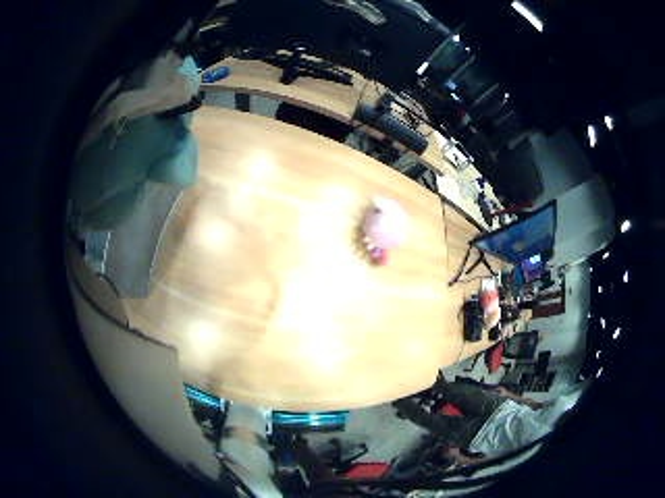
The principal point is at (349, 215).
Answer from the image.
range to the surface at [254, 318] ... 24.9 centimetres
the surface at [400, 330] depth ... 35.7 centimetres
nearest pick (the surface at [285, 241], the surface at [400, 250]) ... The surface at [285, 241]
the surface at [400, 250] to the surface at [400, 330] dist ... 22.4 centimetres
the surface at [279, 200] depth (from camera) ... 34.3 centimetres
